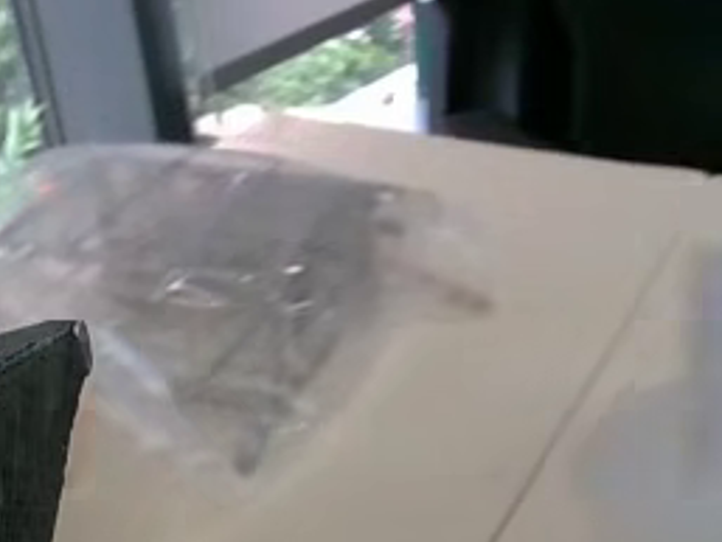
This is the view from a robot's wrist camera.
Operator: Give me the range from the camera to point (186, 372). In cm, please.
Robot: About 48.7 centimeters.
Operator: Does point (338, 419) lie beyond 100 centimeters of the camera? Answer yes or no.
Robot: No.
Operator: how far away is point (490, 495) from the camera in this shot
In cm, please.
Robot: 49.3 centimeters, roughly.
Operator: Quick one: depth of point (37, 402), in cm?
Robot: Roughly 8.9 centimeters from the viewpoint.
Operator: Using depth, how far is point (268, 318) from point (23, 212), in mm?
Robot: Around 127 millimeters, point to point.
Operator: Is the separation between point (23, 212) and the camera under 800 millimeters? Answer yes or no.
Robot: Yes.
